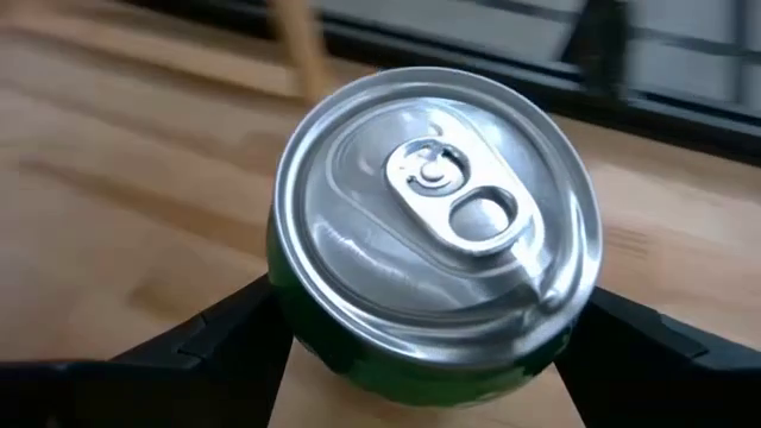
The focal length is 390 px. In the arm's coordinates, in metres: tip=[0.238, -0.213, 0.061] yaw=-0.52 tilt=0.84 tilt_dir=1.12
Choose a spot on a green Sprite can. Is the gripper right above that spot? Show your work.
Green Sprite can: pixel (434, 239)
Where the gripper would land: (425, 279)
Offset right in the picture ≈ 0.001 m
Offset up in the picture ≈ -0.004 m
Picture right, in the arm's axes = (cos(yaw), sin(yaw)) = (cos(-0.52), sin(-0.52)) = (0.868, -0.497)
Picture up, in the arm's axes = (-sin(yaw), cos(yaw)) = (0.497, 0.868)
Move = offset right * picture right + offset up * picture up = 0.001 * (0.868, -0.497) + (-0.004) * (0.497, 0.868) = (-0.001, -0.004) m
New position = tip + move = (0.238, -0.213) + (-0.001, -0.004) = (0.237, -0.217) m
Length of the move = sqrt((-0.001)^2 + (-0.004)^2) = 0.004 m
Lined up (within 0.02 m)? 0.004 < 0.02, so yes
